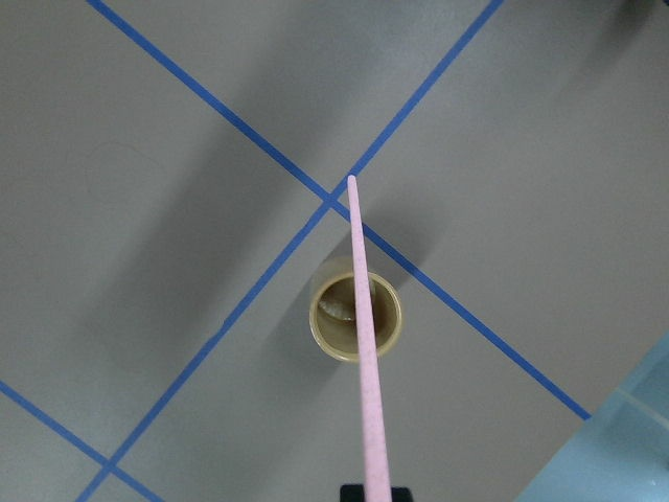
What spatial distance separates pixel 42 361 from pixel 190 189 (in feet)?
0.83

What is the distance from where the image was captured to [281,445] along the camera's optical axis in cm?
55.6

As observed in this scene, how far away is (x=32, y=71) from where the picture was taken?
50.2 centimetres

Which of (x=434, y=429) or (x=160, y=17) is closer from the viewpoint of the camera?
(x=160, y=17)

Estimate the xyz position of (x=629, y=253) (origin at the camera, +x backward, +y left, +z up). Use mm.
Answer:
(-545, -332, -5)

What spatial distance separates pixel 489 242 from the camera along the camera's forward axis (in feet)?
1.77

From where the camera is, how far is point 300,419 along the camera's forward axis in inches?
21.80

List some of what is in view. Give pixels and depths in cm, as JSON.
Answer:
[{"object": "pale-pink chopstick", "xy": [364, 314], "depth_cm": 20.4}]

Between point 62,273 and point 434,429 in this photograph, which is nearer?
point 62,273

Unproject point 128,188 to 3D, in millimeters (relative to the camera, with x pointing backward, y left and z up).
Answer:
(-518, 223, 65)

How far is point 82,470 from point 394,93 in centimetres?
54.8

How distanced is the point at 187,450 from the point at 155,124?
0.36 metres

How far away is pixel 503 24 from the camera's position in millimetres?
513

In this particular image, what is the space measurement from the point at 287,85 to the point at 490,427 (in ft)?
1.47

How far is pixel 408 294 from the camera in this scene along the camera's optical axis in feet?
1.78

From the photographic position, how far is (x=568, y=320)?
21.73 inches

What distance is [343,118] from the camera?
20.42 inches

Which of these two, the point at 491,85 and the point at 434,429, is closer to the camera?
the point at 491,85
